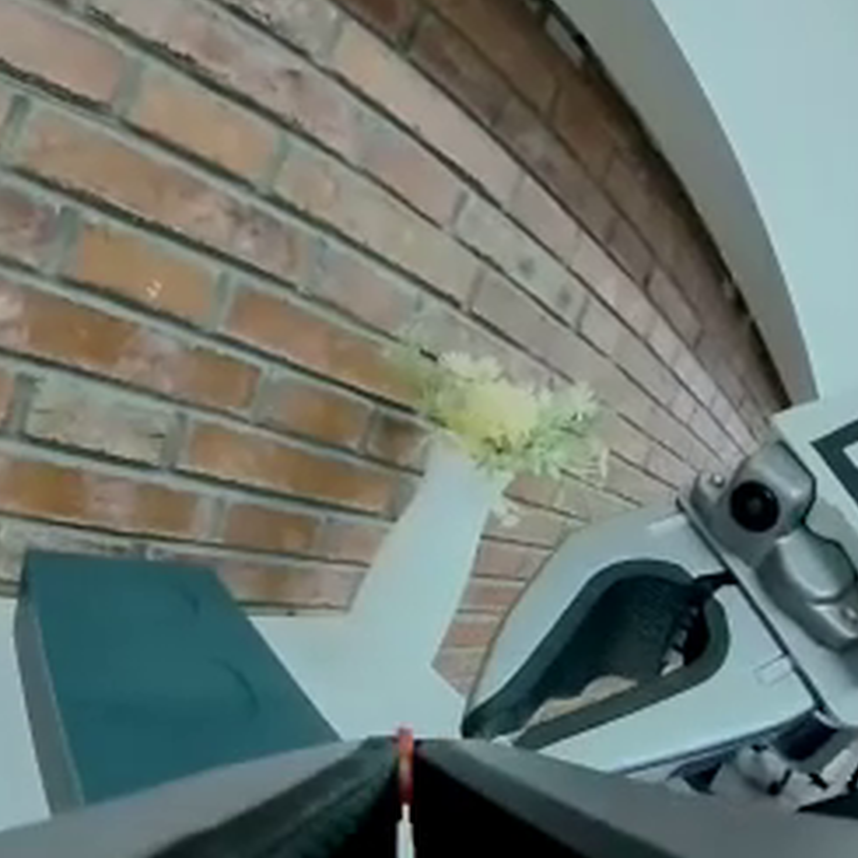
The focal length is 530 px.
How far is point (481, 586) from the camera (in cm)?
75.6
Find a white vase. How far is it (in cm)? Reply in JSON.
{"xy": [411, 593], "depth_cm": 46.6}
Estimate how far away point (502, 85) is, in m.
0.45
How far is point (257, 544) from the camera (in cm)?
50.3
